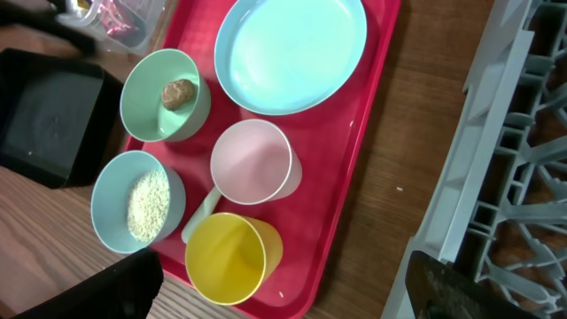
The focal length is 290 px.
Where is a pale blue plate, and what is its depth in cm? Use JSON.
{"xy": [290, 44], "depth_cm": 35.3}
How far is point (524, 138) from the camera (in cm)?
24.6
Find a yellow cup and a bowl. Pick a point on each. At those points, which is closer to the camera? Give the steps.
Yellow cup: pixel (235, 248), depth ~ 31.5 cm
Bowl: pixel (133, 163), depth ~ 36.0 cm
Compare the depths: 31.5 < 36.0
Closer to the camera: yellow cup
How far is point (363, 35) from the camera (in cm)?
30.5
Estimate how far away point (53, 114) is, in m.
0.471
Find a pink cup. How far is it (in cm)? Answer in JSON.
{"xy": [254, 160], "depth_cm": 25.4}
